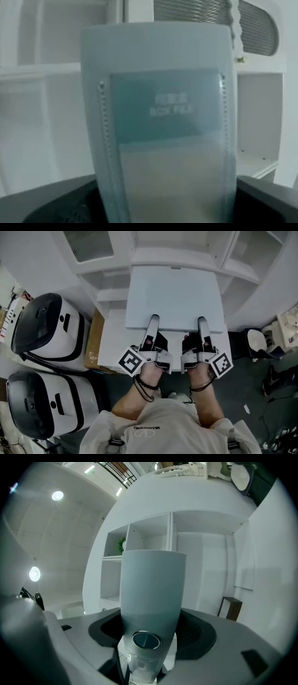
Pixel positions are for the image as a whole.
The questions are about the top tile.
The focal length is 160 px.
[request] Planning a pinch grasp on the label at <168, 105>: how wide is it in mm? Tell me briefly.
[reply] 33mm wide.
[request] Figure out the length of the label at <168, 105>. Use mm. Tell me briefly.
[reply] My estimate is 52mm.
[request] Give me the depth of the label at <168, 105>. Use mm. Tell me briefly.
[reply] 78mm.
